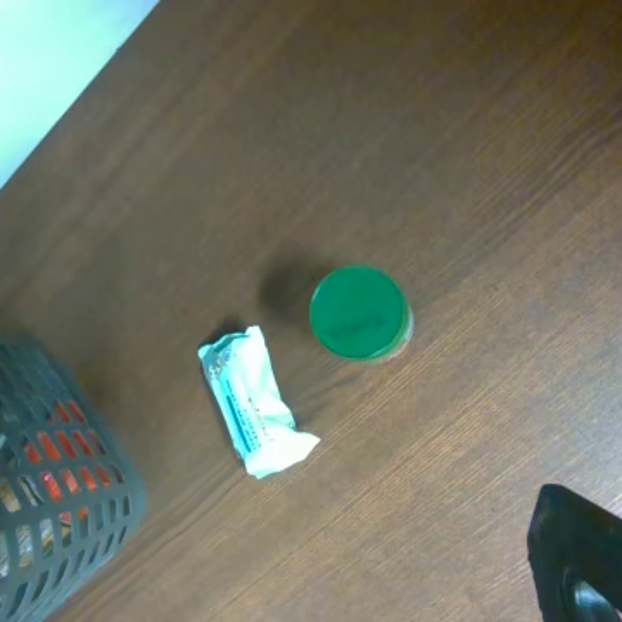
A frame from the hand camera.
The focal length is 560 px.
Tell me whether the jaws would still fall short of the green-lidded jar once pushed 0.2 m along their axis.

yes

In which lateral direction, left or right, does the green-lidded jar sit relative to the gripper? Tell me briefly.

It's right for the green-lidded jar.

